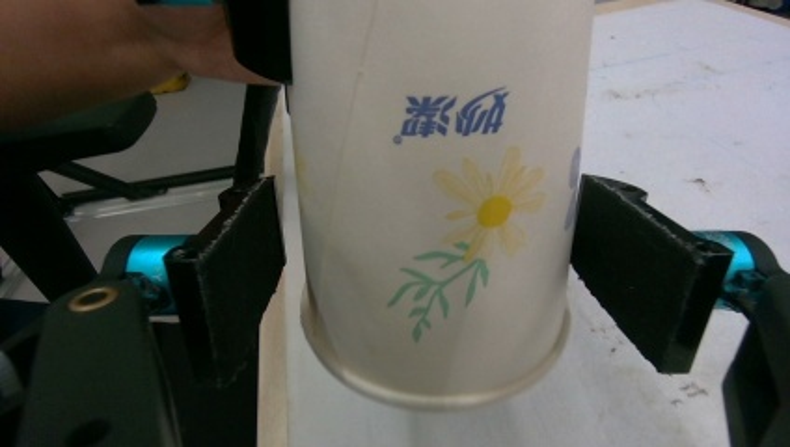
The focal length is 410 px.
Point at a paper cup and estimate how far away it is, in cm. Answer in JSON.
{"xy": [436, 92], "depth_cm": 6.7}
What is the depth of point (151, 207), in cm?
138.0
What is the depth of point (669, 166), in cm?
26.2
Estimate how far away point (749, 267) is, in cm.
7.7
